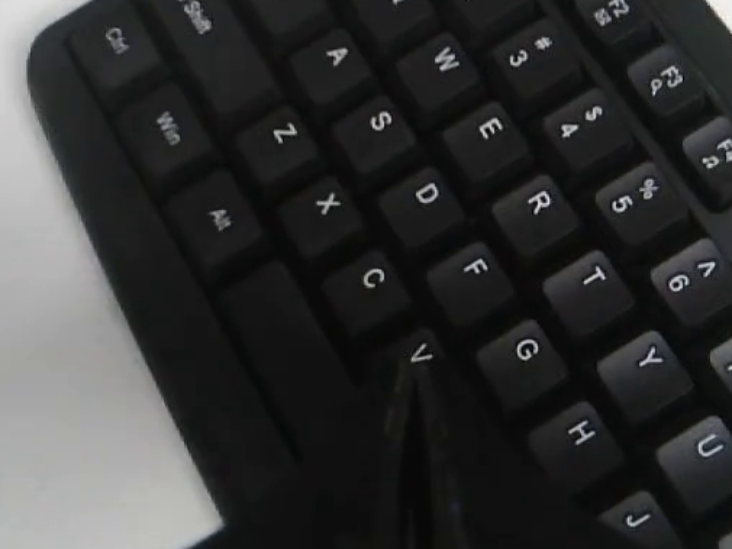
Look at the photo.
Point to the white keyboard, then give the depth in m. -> Not visible
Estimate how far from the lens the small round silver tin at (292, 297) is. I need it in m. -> Can't see any small round silver tin
